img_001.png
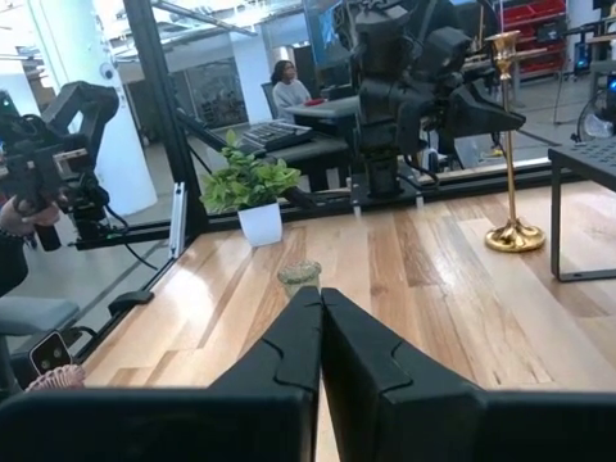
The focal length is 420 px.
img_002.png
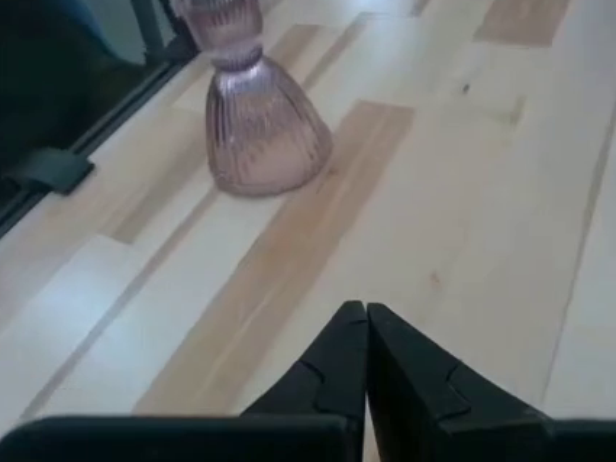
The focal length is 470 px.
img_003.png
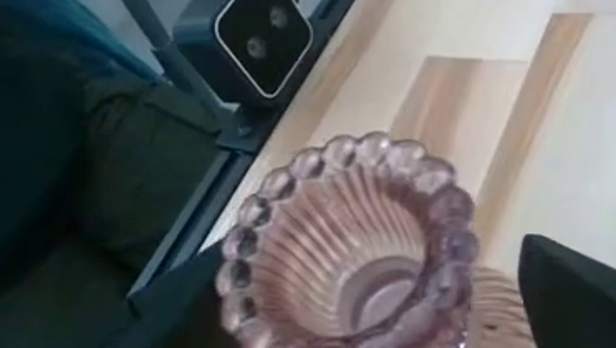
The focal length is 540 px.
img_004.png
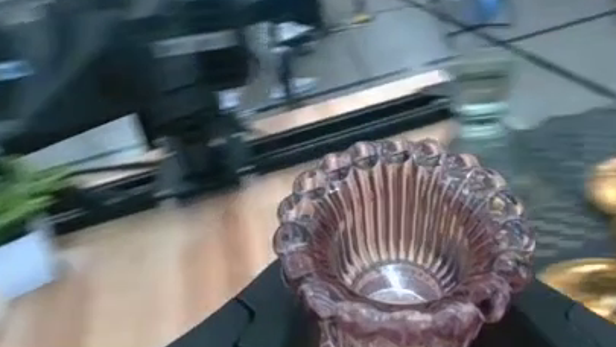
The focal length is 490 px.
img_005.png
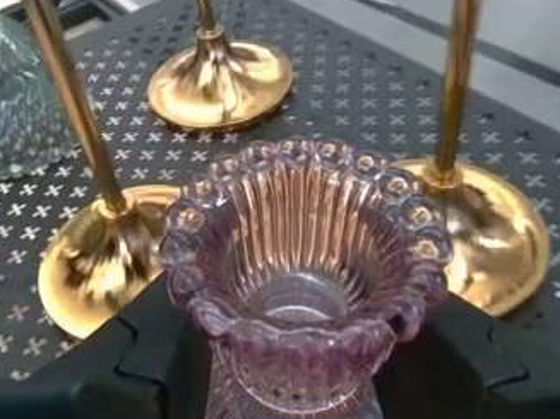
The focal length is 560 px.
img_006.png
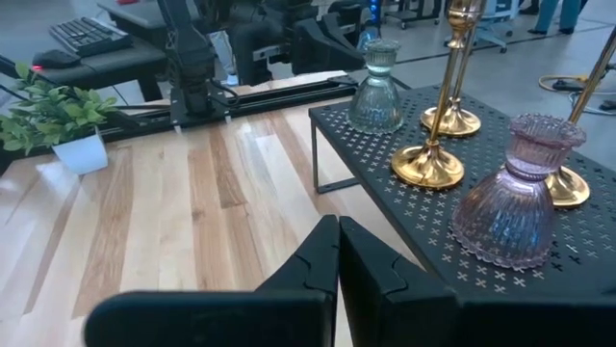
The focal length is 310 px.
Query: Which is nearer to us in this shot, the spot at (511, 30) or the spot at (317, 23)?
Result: the spot at (317, 23)
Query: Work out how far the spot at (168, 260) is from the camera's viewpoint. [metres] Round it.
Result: 0.39 metres
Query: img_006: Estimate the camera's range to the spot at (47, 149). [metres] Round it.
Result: 0.60 metres
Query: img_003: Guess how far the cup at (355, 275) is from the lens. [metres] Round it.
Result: 0.10 metres
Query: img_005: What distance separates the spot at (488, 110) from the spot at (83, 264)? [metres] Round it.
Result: 0.16 metres
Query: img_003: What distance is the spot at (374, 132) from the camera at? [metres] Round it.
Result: 0.21 metres
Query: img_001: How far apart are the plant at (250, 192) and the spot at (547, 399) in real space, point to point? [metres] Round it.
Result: 0.60 metres
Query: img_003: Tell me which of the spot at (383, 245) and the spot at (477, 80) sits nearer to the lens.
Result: the spot at (383, 245)
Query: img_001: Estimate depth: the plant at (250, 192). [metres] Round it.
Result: 0.62 metres
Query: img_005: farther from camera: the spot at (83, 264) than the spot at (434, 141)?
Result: no
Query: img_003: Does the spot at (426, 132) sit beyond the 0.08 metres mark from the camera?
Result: yes
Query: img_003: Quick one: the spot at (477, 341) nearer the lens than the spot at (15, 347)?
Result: yes
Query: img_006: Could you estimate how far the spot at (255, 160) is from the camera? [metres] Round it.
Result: 0.56 metres
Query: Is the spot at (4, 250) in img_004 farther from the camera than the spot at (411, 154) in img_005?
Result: yes
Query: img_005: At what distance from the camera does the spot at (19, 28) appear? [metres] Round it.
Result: 0.22 metres
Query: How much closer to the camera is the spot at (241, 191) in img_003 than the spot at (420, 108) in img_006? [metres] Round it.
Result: 0.18 metres
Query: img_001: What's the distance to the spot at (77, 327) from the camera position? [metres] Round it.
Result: 0.46 metres
